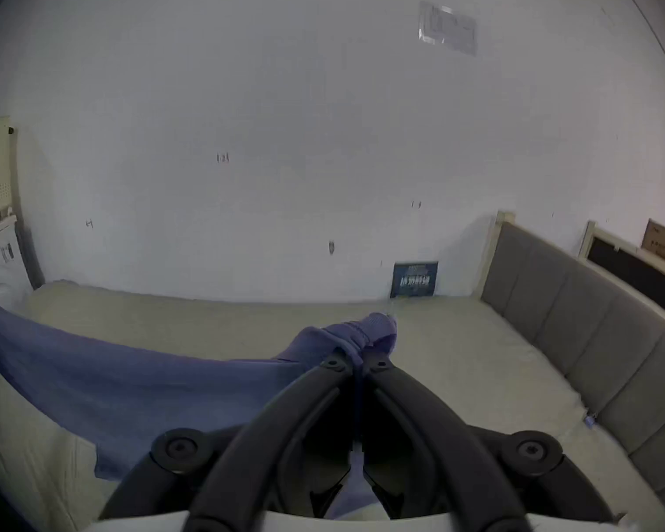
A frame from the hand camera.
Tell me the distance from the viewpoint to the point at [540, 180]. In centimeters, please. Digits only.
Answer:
72.7
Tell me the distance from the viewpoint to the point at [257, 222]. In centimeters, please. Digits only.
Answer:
72.0
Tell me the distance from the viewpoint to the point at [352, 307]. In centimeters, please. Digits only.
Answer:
79.2
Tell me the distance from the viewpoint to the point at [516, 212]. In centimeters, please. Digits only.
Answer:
78.2
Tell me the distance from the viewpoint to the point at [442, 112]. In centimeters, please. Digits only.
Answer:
60.9
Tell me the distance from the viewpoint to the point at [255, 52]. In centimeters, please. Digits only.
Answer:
49.8
